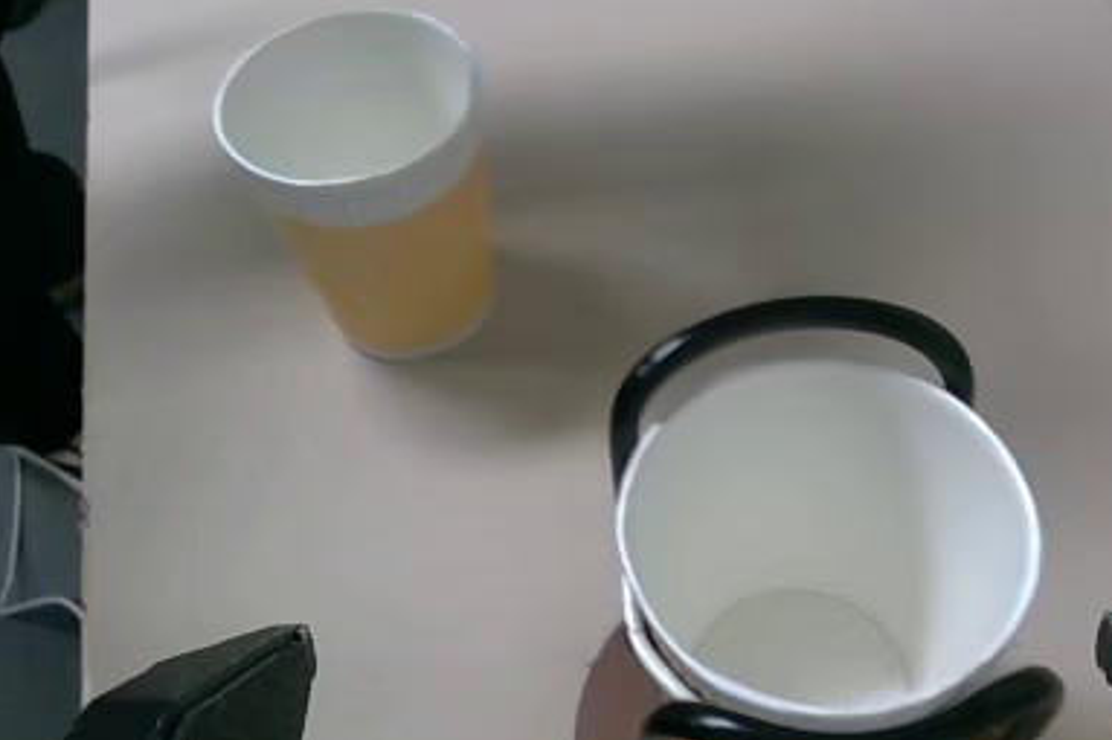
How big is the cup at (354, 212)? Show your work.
Actual size ≈ 10.1 cm
Opposite edges: (342, 16), (364, 349)
Size in the image = √((364 − 342)² + (349 − 16)²) = 334 px
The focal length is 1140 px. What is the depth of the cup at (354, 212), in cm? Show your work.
Depth = focal length × actual size / size in the image = 1140 × 10.1 / 334 = 34.5 cm
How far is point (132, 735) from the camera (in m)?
0.074
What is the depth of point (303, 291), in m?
0.399
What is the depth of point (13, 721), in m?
0.467
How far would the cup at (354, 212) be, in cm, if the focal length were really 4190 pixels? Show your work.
Depth = focal length × actual size / size in the image = 4190 × 10.1 / 334 = 126.7 cm
